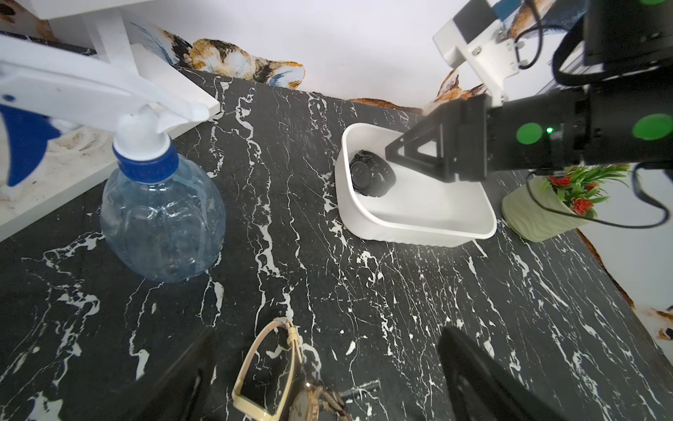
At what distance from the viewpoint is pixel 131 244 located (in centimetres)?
16.2

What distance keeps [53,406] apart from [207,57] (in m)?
0.439

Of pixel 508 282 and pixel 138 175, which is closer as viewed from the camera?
pixel 138 175

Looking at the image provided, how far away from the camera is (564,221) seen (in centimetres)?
39.0

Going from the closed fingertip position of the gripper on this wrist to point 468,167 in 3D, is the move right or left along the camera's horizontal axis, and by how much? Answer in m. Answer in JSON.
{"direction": "right", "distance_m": 0.113}

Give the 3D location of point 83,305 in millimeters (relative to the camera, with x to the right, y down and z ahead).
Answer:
(-206, 79, 197)

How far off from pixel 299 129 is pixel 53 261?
31.6cm

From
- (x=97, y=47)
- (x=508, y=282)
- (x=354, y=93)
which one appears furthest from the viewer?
(x=354, y=93)

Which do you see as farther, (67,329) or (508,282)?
(508,282)

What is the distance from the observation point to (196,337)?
84 millimetres

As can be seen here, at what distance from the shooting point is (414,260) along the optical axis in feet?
1.106

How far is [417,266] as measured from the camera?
13.17 inches

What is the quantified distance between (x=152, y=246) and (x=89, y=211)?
136 mm

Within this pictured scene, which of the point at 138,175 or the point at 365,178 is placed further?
the point at 365,178

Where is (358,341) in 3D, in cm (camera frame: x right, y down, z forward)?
(3.2, 14.0, 25.8)

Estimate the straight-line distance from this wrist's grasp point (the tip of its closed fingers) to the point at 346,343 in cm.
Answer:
18.2

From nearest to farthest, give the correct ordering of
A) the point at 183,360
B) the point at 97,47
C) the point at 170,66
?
the point at 183,360, the point at 97,47, the point at 170,66

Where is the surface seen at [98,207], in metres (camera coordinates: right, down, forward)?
(-0.234, 0.003, 0.238)

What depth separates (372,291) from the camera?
293mm

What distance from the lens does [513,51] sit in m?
0.194

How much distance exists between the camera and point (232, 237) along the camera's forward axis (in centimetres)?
26.8

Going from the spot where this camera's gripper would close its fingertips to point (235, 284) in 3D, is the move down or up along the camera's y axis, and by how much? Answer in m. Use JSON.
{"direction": "down", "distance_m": 0.027}

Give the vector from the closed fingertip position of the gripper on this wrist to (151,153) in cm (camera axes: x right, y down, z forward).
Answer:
(-10.0, -7.8, 3.8)

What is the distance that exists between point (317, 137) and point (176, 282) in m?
0.279

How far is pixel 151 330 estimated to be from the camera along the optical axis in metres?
0.204

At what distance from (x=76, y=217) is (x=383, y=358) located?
33.9 centimetres

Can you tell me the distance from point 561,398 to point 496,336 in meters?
0.106
